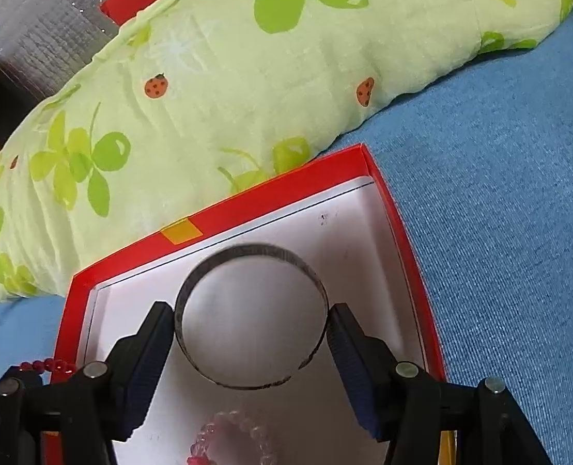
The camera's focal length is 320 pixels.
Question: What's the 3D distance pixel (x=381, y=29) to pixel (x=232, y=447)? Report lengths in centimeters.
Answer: 23.9 cm

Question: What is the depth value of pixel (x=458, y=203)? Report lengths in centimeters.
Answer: 14.9 cm

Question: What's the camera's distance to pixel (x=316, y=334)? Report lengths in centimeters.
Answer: 11.8 cm

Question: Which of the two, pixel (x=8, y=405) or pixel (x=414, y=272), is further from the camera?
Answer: pixel (x=414, y=272)

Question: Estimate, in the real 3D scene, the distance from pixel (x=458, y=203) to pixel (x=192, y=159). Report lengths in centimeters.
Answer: 16.9 cm

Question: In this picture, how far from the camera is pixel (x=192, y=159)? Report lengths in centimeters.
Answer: 20.7 cm

